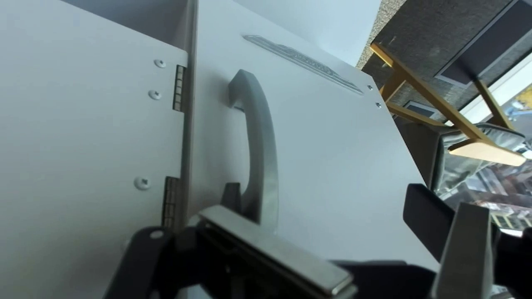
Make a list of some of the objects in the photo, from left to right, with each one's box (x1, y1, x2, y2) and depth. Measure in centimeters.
1. white metal cabinet: [0, 0, 187, 299]; 15.1 cm
2. white metal cabinet: [187, 0, 438, 269]; 24.7 cm
3. wooden armchair: [370, 43, 526, 194]; 107.5 cm

